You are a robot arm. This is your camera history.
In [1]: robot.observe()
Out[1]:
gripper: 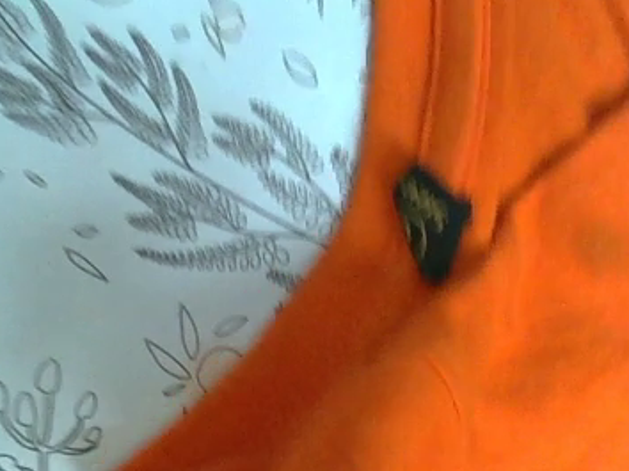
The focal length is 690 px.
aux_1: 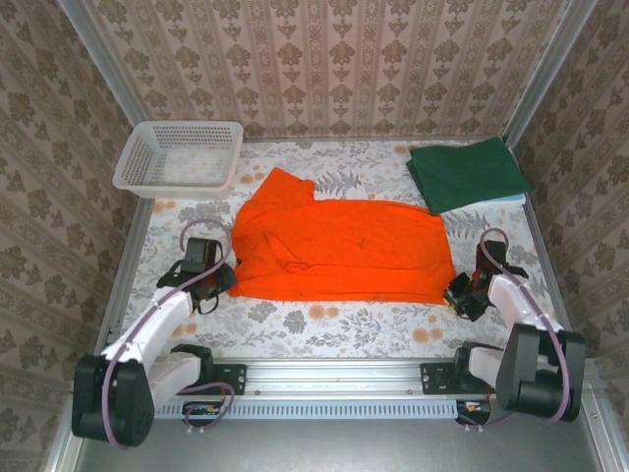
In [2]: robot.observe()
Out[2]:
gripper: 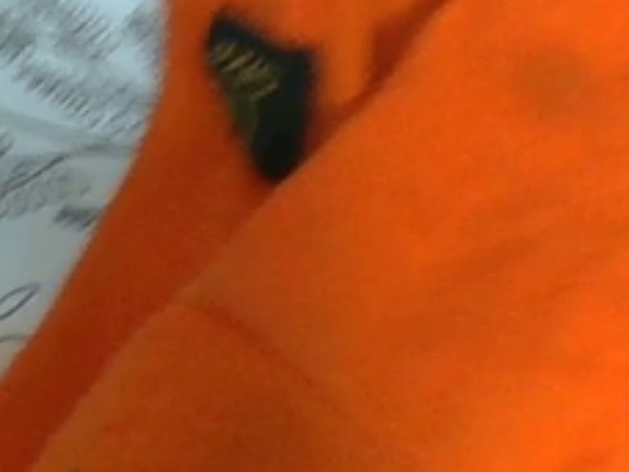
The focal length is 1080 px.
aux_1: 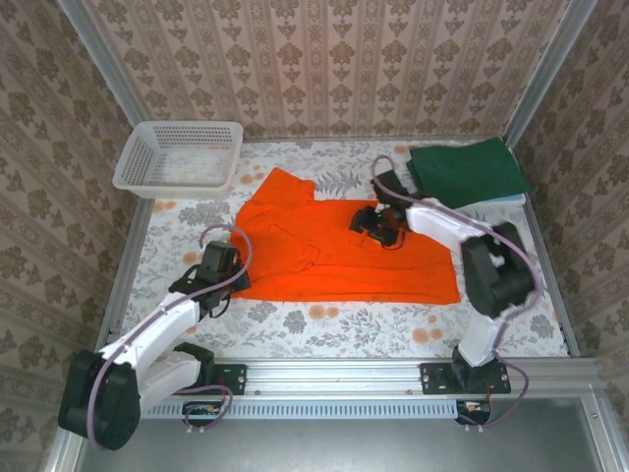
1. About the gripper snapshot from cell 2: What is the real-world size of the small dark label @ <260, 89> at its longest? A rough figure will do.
0.02 m.
